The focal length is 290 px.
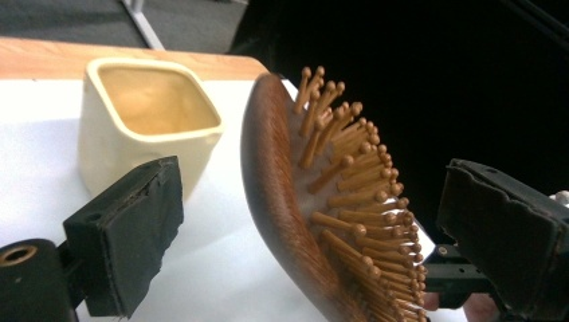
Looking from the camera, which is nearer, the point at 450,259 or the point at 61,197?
the point at 450,259

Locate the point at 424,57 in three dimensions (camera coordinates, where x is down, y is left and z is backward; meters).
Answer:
(-0.366, -0.491, -1.015)

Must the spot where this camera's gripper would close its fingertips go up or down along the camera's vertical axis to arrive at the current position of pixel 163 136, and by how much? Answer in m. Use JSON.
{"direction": "up", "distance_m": 0.024}

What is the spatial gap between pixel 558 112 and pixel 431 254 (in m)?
0.942

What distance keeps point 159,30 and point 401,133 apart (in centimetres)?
139.0

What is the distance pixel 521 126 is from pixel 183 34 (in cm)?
167.8

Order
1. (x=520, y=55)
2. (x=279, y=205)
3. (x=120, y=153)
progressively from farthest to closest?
1. (x=520, y=55)
2. (x=120, y=153)
3. (x=279, y=205)

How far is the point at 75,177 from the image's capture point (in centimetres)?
25.1

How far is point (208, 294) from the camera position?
0.245 metres

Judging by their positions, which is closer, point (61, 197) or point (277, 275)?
point (61, 197)

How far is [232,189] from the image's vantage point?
332mm

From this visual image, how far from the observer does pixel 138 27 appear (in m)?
1.476

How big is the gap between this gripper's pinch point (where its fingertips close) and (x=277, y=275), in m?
0.206

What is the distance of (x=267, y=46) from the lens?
4.622ft

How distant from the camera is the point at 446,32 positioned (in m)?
0.959

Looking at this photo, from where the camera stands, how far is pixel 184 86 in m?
0.249

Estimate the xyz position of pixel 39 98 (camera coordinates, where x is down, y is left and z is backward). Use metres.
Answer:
(-0.062, 0.240, -0.283)

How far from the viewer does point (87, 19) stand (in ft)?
4.459

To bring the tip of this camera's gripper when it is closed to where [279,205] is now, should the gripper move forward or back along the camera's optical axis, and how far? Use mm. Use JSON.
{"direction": "back", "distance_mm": 22}

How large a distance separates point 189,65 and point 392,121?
0.860 metres

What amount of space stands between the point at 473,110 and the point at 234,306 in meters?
1.012

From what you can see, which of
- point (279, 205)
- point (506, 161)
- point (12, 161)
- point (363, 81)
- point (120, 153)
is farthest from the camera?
point (363, 81)

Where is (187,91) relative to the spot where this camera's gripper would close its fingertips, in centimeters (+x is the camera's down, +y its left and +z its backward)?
(-6.7, 9.3, -13.7)

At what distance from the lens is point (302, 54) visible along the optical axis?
1.353m

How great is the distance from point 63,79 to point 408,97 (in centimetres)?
103.7

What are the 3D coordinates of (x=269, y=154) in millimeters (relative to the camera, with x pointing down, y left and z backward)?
(-2, 5, -96)

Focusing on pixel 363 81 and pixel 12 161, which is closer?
pixel 12 161
